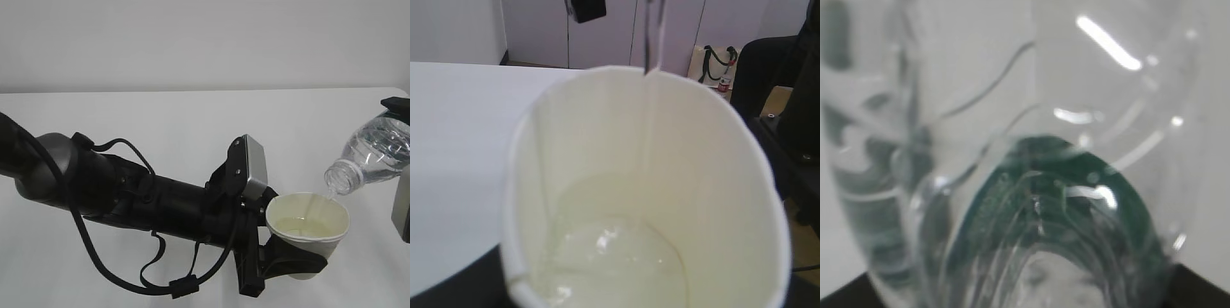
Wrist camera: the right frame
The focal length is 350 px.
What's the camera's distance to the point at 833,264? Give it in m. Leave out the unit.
0.319
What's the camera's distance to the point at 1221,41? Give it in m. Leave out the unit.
0.348
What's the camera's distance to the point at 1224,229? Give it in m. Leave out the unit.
0.337
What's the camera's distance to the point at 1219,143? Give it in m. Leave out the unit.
0.343
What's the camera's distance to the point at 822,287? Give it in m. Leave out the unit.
0.308
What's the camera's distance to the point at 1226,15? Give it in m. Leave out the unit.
0.349
